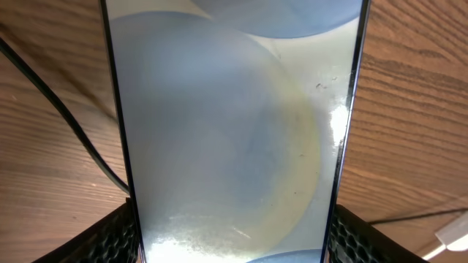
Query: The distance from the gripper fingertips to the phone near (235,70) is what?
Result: My estimate: 57 millimetres.
